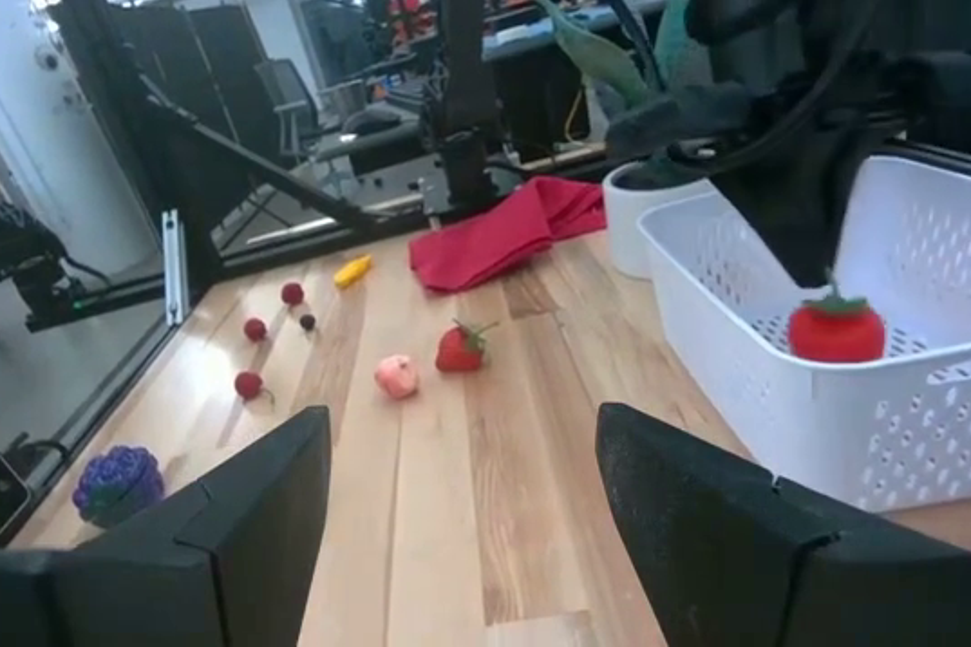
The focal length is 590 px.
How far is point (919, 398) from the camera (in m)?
0.207
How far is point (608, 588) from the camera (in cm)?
24.9
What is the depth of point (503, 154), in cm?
75.8
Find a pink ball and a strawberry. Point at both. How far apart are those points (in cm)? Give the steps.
Pink ball: at (396, 375), depth ~ 41.1 cm
Strawberry: at (461, 342), depth ~ 42.3 cm
Difference in the image plane ~ 5.2 cm
Depth difference = 42.3 - 41.1 = 1.2 cm
Total distance = sqrt(difference in the image plane**2 + depth difference**2) = sqrt(5.2**2 + 1.2**2) = 5.3 cm
